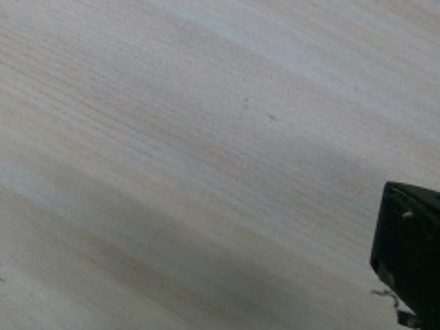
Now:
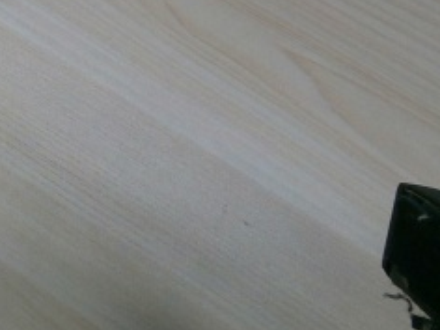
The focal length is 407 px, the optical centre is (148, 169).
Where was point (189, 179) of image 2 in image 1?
[201, 74]
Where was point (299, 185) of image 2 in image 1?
[337, 64]
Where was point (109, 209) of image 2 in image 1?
[111, 118]
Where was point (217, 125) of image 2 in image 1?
[231, 4]
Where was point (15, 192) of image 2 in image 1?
[9, 112]
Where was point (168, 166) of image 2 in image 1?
[176, 61]
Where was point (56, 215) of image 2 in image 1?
[55, 131]
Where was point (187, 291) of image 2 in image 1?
[206, 200]
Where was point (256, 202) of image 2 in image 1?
[283, 91]
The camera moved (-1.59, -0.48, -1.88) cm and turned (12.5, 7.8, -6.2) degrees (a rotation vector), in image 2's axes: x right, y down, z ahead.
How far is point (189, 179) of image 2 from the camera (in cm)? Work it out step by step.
Same point in image 1: (201, 74)
Lens distortion: small
Without the rotation = (201, 74) rotated by (-12.5, -7.8, 6.2) degrees = (149, 168)
Disparity in x = 149 - 189 = -40 px
Pixels from centre = 149 - 148 = 1 px
Depth = (focal length * move right - pixels from centre * move ahead) / disparity = (407 * (-1.59) - 1 * (-1.88)) / (-40) = (-647.13 - (-1.88)) / (-40) = -645.25 / (-40) = 16.1 cm
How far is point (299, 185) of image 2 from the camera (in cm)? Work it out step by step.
Same point in image 1: (337, 64)
Lens distortion: small
Without the rotation = (337, 64) rotated by (-12.5, -7.8, 6.2) degrees = (274, 174)
Disparity in x = 274 - 299 = -25 px
Pixels from centre = 274 - 148 = 126 px
Depth = (focal length * move right - pixels from centre * move ahead) / disparity = (407 * (-1.59) - 126 * (-1.88)) / (-25) = (-647.13 - (-236.88)) / (-25) = -410.25 / (-25) = 16.4 cm
